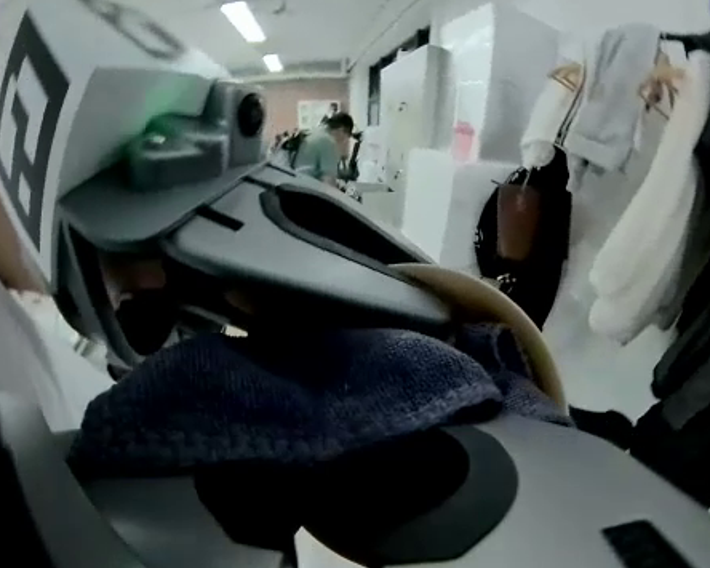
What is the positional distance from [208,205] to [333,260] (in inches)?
1.73

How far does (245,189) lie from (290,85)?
17.539 feet

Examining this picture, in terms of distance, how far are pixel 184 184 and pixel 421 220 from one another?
4.049ft

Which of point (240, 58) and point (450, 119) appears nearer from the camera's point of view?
point (450, 119)

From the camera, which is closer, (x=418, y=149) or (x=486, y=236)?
(x=486, y=236)

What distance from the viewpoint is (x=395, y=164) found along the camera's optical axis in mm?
1552

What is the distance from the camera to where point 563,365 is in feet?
2.937

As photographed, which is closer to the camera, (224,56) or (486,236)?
(486,236)

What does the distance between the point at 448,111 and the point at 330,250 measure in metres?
1.423

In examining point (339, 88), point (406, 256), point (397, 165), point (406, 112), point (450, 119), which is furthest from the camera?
point (339, 88)

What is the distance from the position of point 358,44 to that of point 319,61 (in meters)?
1.011

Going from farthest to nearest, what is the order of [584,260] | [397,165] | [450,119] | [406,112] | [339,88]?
[339,88] > [397,165] > [406,112] > [450,119] > [584,260]

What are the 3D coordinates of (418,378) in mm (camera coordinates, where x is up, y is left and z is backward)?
(-29, -19, -70)

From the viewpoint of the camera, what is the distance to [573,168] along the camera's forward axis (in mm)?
527

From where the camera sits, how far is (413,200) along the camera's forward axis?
4.135ft

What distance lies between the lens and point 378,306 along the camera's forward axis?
0.069 metres

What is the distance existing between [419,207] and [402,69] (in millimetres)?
925

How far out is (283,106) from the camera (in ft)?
12.918

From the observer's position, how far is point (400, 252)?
106 mm

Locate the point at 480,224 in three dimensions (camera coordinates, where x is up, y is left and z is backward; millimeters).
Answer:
(247, -534, -934)

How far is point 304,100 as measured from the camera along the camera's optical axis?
392.4cm

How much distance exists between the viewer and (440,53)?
34.52 inches

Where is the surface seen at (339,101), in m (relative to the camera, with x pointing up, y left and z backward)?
(3.614, 0.323, -4.041)
